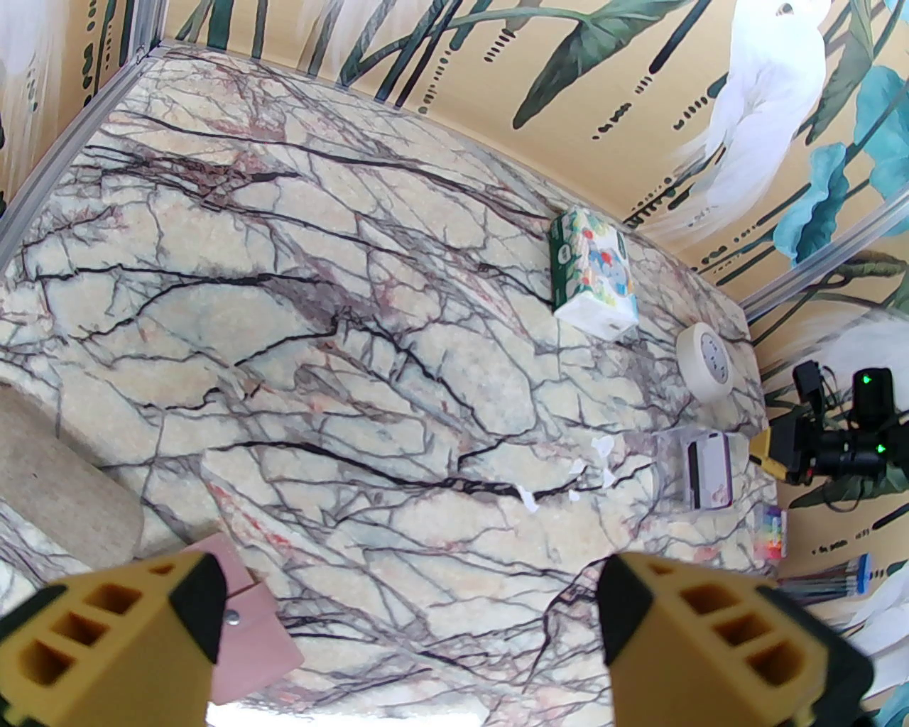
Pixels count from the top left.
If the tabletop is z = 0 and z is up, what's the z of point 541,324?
Approx. 0.0 centimeters.
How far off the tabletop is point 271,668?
Approx. 1.7 centimeters.
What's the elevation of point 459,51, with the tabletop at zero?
Approx. 10.0 centimeters.
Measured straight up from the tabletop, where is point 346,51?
Approx. 3.6 centimeters.
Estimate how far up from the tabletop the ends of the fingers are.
Approx. 23.6 centimeters.
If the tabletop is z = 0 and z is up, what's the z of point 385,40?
Approx. 7.2 centimeters.
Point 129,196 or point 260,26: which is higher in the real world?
Point 260,26.
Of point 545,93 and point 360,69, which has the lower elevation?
Point 360,69.
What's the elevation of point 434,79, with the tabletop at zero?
Approx. 4.7 centimeters.
